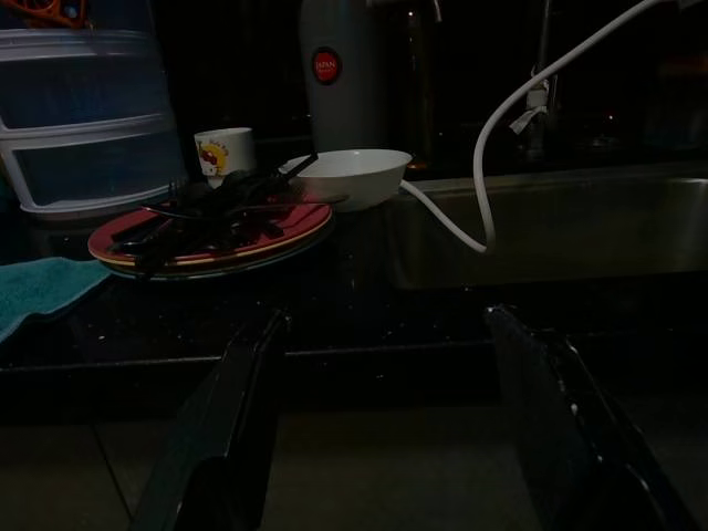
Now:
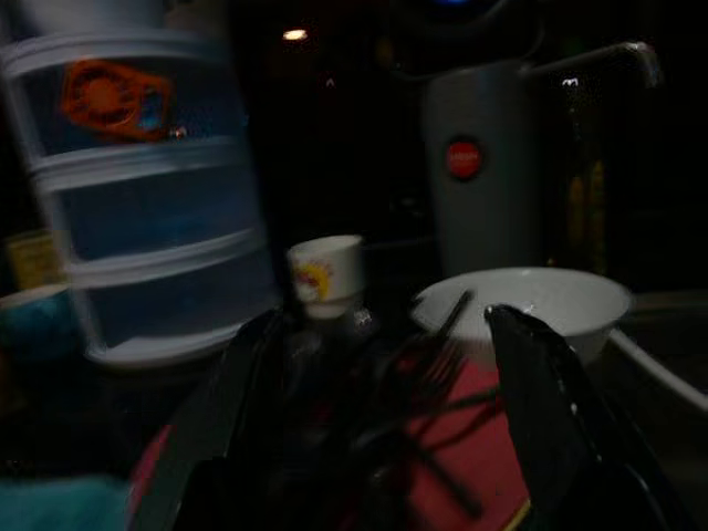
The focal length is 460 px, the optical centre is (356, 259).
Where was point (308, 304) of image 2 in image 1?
[208, 177]
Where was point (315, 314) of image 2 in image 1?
[214, 185]
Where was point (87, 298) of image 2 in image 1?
[18, 159]
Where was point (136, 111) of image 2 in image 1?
[57, 0]
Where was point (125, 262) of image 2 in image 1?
[53, 130]
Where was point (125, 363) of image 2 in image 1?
[56, 214]
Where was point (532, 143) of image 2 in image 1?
[377, 58]
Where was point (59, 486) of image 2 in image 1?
[30, 260]
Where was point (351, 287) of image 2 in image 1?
[242, 165]
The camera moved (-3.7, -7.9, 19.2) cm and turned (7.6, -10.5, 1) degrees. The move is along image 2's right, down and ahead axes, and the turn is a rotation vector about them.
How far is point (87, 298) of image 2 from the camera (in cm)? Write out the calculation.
Same point in image 1: (18, 159)
Lens distortion: small
With the camera's turn undone = (18, 159) rotated by (-7.6, 10.5, -1) degrees = (137, 233)
Shift in y = 233 - 298 = -65 px
Pixels from centre = 233 - 259 = -26 px
Depth = (focal length * move down - pixels from centre * move ahead) / shift = (460 * (-7.9) - (-26) * 19.2) / (-65) = (-3634 - (-499.2)) / (-65) = -3134.8 / (-65) = 48.2 cm
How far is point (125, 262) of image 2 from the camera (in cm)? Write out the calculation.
Same point in image 1: (53, 130)
Lens distortion: small
With the camera's turn undone = (53, 130) rotated by (-7.6, 10.5, -1) degrees = (166, 207)
Shift in y = 207 - 262 = -55 px
Pixels from centre = 207 - 259 = -52 px
Depth = (focal length * move down - pixels from centre * move ahead) / shift = (460 * (-7.9) - (-52) * 19.2) / (-55) = (-3634 - (-998.4)) / (-55) = -2635.6 / (-55) = 47.9 cm
